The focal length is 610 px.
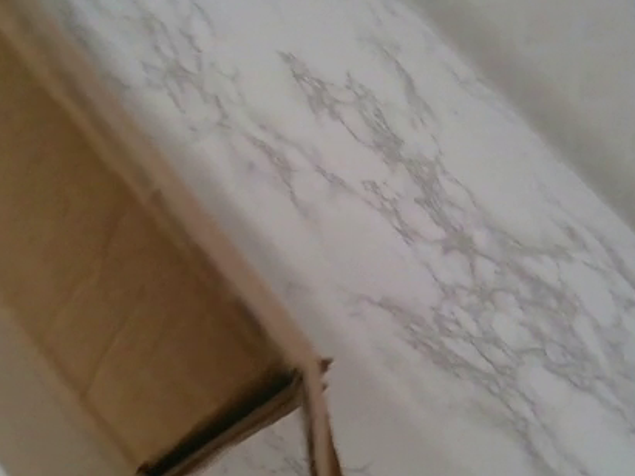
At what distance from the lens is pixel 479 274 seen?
1.380 ft

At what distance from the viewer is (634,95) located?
1.664 feet

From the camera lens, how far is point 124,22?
15.72 inches

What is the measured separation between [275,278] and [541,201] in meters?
0.257

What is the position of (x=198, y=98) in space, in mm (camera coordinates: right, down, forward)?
(-76, -89, 393)

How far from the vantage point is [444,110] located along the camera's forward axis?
50.3cm

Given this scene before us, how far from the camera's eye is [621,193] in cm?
54.3

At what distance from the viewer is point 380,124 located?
1.503 ft

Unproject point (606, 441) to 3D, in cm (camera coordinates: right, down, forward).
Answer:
(18.7, 13.2, 39.2)

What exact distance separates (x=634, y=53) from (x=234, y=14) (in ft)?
1.013

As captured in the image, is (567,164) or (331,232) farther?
(567,164)

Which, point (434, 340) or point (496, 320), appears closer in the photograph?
point (434, 340)

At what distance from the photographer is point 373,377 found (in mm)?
339

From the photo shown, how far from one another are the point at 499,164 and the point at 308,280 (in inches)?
8.77

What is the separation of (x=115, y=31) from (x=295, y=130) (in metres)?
0.131

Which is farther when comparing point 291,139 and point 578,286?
point 578,286

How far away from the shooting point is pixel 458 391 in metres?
0.360

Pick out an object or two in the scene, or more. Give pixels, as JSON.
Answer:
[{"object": "paper box", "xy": [22, 204]}]
